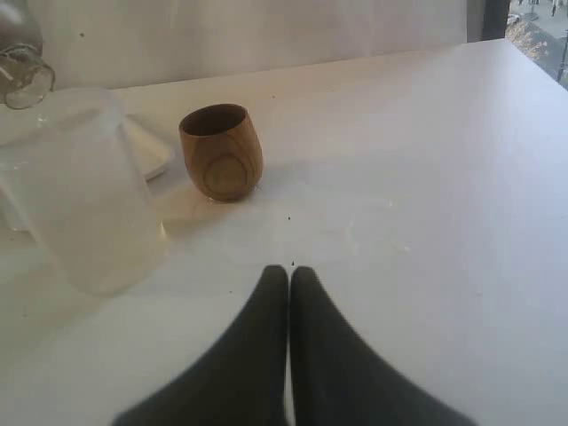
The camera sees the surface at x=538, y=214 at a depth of 0.376 meters.
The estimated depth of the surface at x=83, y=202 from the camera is 0.333 meters.
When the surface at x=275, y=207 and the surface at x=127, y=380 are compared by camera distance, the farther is the surface at x=275, y=207.
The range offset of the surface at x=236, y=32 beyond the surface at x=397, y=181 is 0.298 meters.
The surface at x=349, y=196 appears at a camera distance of 0.441 meters.
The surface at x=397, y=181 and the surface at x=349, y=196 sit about 0.053 meters from each other.
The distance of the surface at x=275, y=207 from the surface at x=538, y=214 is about 0.236 meters.
